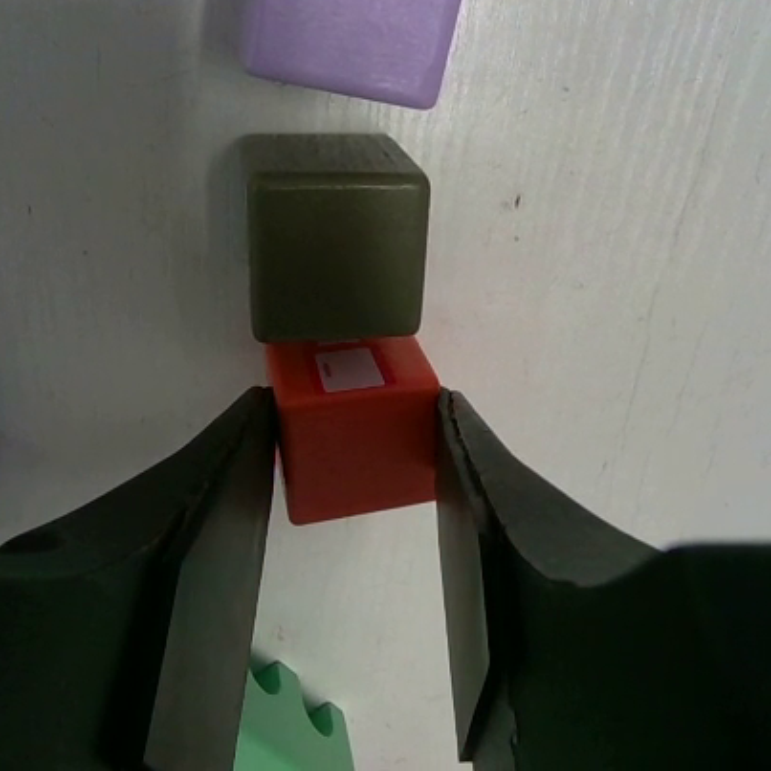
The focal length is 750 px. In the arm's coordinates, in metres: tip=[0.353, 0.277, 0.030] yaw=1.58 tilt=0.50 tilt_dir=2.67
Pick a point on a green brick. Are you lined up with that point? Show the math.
Green brick: pixel (339, 201)
Where the gripper would land: (357, 406)
Error right in the image ≈ -0.005 m
Error up in the image ≈ 0.046 m
Image right, in the arm's axes = (cos(yaw), sin(yaw)) = (cos(1.58), sin(1.58)) = (-0.009, 1.000)
Image up, in the arm's axes = (-sin(yaw), cos(yaw)) = (-1.000, -0.009)
Move = error right · image right + error up · image up = -0.005 · (-0.009, 1.000) + 0.046 · (-1.000, -0.009) = (-0.046, -0.005) m
Target = tip + move = (0.353, 0.277) + (-0.046, -0.005) = (0.307, 0.272) m
Distance to move = √((-0.046)² + (-0.005)²) = 0.046 m
Lined up (within 0.02 m)? 0.046 ≥ 0.02, so no
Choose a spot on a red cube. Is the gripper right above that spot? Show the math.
Red cube: pixel (356, 398)
Where the gripper would land: (357, 406)
Error right in the image ≈ -0.002 m
Error up in the image ≈ 0.009 m
Image right, in the arm's axes = (cos(yaw), sin(yaw)) = (cos(1.58), sin(1.58)) = (-0.009, 1.000)
Image up, in the arm's axes = (-sin(yaw), cos(yaw)) = (-1.000, -0.009)
Move = error right · image right + error up · image up = -0.002 · (-0.009, 1.000) + 0.009 · (-1.000, -0.009) = (-0.009, -0.002) m
Target = tip + move = (0.353, 0.277) + (-0.009, -0.002) = (0.344, 0.275) m
Distance to move = √((-0.009)² + (-0.002)²) = 0.009 m
Lined up (within 0.02 m)? 0.009 < 0.02, so yes
